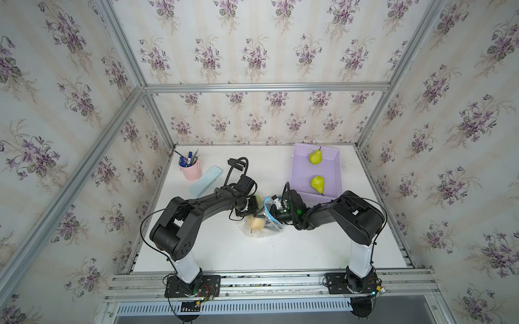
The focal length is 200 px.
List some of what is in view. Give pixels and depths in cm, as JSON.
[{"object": "pink pen cup", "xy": [193, 172], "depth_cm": 105.7}, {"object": "aluminium base rail", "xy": [299, 294], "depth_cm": 73.3}, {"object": "blue pen", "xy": [190, 153], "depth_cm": 101.6}]
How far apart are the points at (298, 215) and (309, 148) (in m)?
0.482
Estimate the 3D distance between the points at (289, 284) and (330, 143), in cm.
86.4
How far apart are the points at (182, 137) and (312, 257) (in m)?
0.976
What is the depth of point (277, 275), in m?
0.782
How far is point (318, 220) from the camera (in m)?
0.671
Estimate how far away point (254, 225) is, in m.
0.832
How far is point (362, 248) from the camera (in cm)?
55.1
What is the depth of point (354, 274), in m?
0.650
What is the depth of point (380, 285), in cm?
72.6
